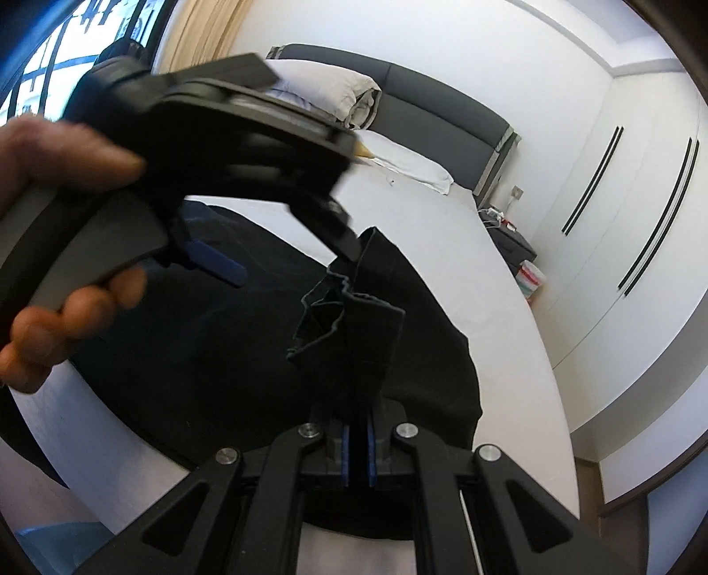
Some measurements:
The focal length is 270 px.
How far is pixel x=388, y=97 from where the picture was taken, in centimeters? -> 117.5
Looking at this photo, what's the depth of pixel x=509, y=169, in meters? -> 1.451
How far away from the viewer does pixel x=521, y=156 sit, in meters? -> 1.375
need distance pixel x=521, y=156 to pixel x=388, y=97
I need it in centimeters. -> 96.2
